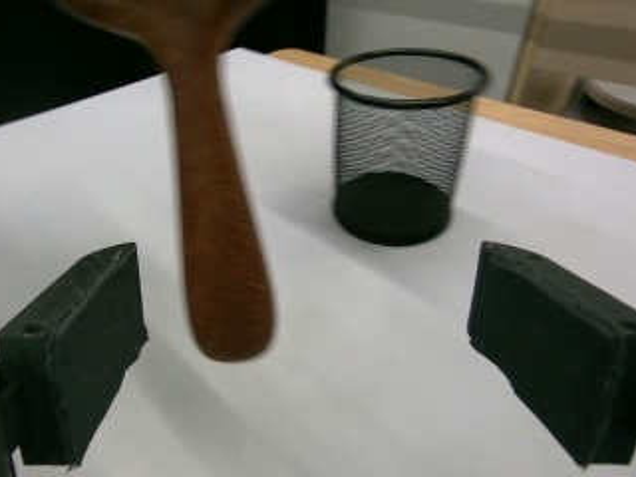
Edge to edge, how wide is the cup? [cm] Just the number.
7.4

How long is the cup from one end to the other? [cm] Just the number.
12.4

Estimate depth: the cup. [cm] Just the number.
28.1

